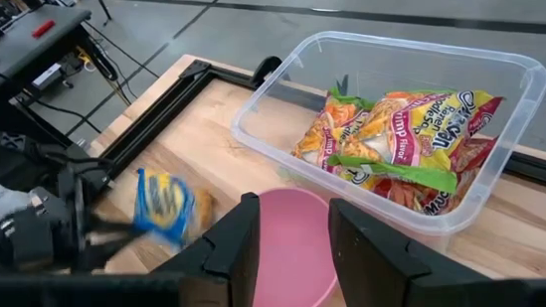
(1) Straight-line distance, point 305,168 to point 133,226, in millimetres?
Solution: Close to 254 millimetres.
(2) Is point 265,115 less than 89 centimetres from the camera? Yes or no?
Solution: Yes.
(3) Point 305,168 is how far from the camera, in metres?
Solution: Depth: 0.299 metres.
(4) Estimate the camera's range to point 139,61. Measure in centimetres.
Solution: It's about 303.1 centimetres away.
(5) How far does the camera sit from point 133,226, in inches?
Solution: Looks like 16.3 inches.
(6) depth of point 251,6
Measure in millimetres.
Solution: The depth is 2895 millimetres.
